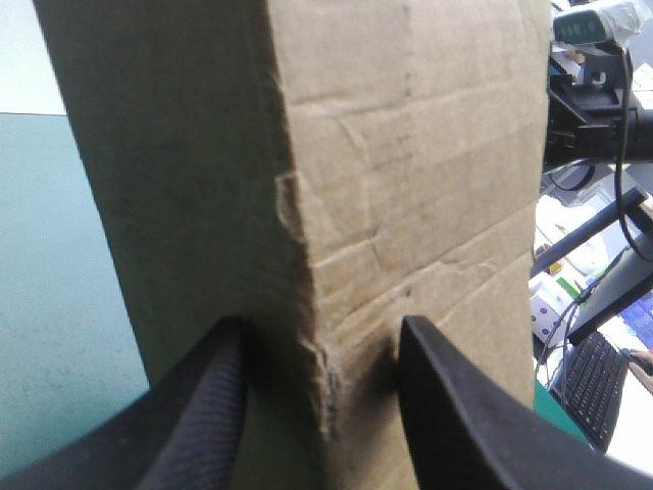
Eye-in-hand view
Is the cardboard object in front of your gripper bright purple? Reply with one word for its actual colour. Brown
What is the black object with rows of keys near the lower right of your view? It is a keyboard.
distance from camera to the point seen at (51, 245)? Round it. 0.48 meters
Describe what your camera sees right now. A worn brown cardboard box fills the middle of the view, with one of its edges pointing toward the camera and two dark, blurry gripper fingers in front of it. A plain blue-green surface is on the left. On the right are a black robotic arm, some cables and a black keyboard.
